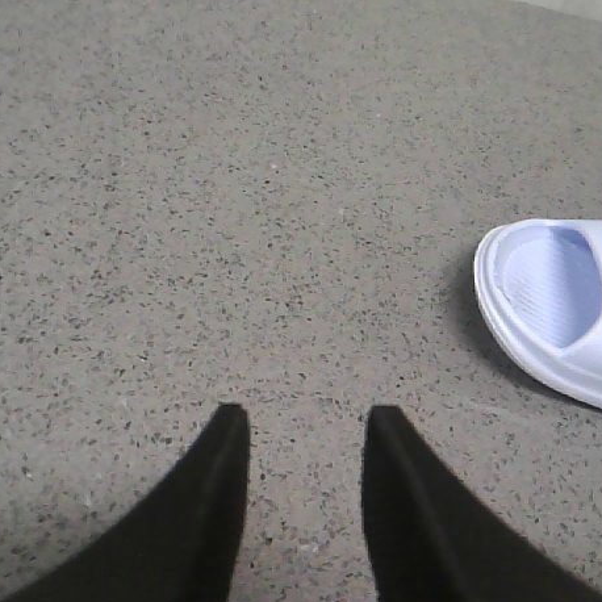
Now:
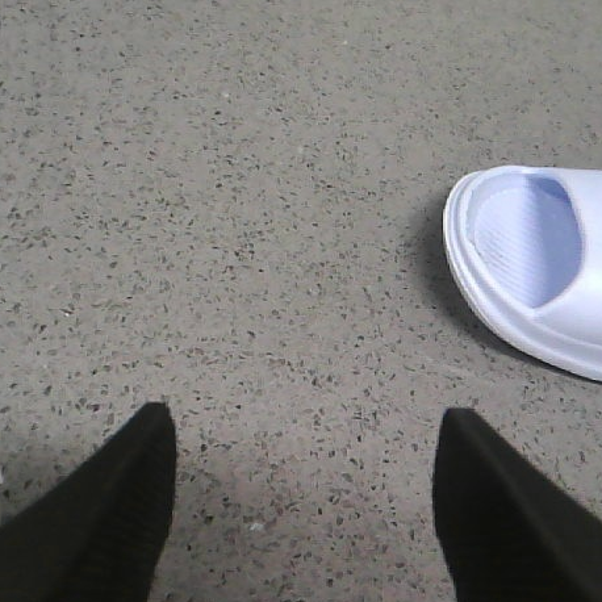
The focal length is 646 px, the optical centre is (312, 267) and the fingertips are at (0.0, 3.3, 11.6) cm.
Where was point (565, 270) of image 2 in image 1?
[590, 312]
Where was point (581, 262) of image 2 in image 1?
out of view
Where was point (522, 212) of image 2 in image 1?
[548, 260]
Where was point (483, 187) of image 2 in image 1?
[509, 239]
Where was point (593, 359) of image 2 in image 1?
out of view
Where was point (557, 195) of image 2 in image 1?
[580, 244]
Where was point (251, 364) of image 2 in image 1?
[303, 403]
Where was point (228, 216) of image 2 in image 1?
[278, 271]
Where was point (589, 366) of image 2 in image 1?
out of view
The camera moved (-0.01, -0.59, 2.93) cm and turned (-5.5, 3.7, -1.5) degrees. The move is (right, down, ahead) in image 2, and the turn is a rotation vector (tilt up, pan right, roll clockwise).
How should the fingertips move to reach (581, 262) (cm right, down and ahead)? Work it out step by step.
Same point in image 1: out of view, so can't triangulate
Depth by eye ≈ 24.6 cm
Right of the camera = (x - centre x) · depth / focal length = (581 - 312) · 24.6 / 646 = 10.2 cm
Down from the camera = (y - centre y) · depth / focal length = (262 - 267) · 24.6 / 646 = -0.2 cm
From the fingertips = (right, down, depth) - fingertips = (10.2, -0.2, 24.6) - (0.0, 3.3, 11.6) = (10.2, -3.5, 13.0) cm
Between the fingers? no
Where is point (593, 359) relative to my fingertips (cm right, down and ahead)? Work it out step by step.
Same point in image 1: out of view, so can't triangulate
Depth by eye ≈ 25.4 cm
Right of the camera = (x - centre x) · depth / focal length = (593 - 312) · 25.4 / 646 = 11.0 cm
Down from the camera = (y - centre y) · depth / focal length = (359 - 267) · 25.4 / 646 = 3.6 cm
From the fingertips = (right, down, depth) - fingertips = (11.0, 3.6, 25.4) - (0.0, 3.3, 11.6) = (11.0, 0.3, 13.8) cm
Between the fingers? no
